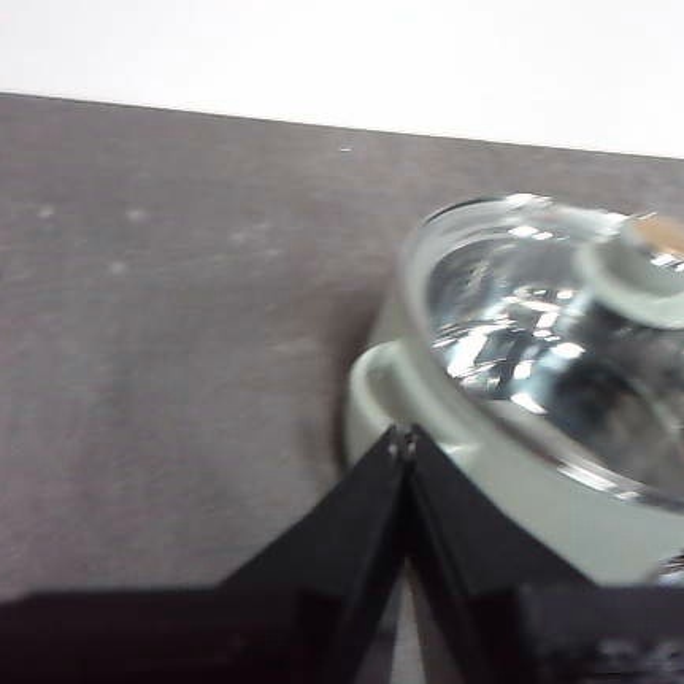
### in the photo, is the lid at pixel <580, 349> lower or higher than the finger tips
higher

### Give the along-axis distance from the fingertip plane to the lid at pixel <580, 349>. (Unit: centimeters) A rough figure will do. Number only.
34

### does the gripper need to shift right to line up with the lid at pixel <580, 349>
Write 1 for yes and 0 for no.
1

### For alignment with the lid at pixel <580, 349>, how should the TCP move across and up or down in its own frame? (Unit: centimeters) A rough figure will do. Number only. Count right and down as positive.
[12, 13]

